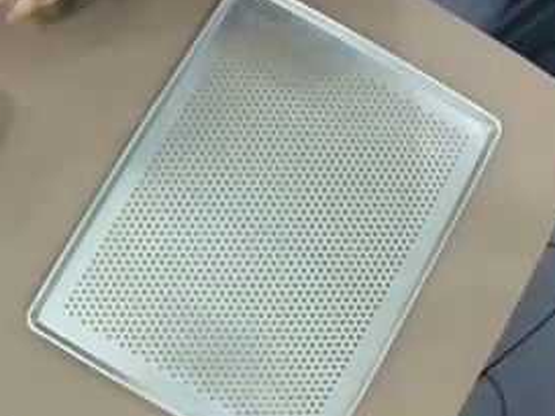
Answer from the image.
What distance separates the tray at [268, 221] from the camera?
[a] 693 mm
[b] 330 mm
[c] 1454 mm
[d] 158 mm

a

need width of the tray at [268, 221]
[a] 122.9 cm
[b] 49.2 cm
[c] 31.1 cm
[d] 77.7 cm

c

